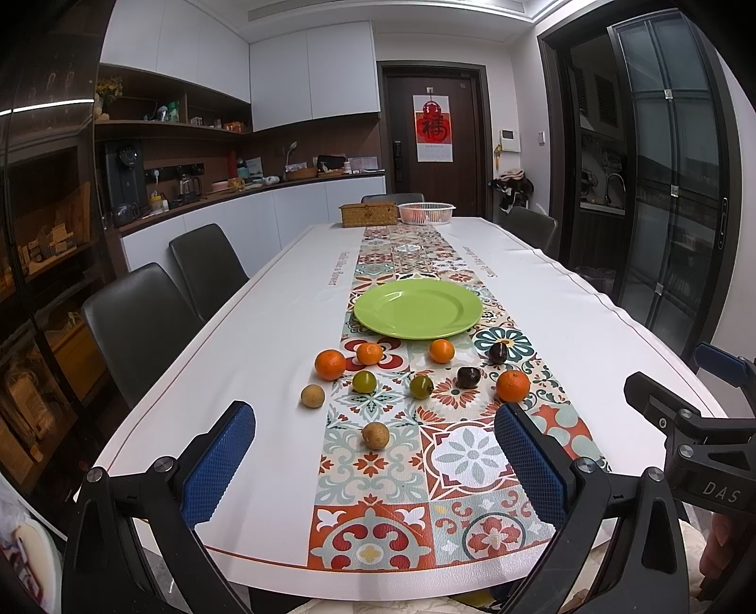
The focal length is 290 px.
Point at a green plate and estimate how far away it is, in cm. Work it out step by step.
Position in the image: (405, 308)
Endpoints: (354, 309), (482, 309)
Span in pixels = 482 − 354 = 128 px
Physical span ≈ 21.6 cm
Distance from the camera = focal length × physical span / span in pixels = 290 × 21.6 / 128 = 48.9 cm
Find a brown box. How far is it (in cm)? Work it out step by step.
Position in the image: (363, 214)
Endpoints: (341, 215), (397, 212)
Span in pixels = √((397 − 341)² + (215 − 212)²) = 56 px
Physical span ≈ 25.1 cm
Distance from the camera = focal length × physical span / span in pixels = 290 × 25.1 / 56 = 130.0 cm
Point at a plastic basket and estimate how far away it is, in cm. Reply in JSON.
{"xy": [416, 214], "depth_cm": 120.9}
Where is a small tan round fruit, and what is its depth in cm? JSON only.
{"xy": [373, 433], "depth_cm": 25.7}
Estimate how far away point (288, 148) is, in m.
2.101
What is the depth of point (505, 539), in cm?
16.5
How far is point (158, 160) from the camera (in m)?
1.160
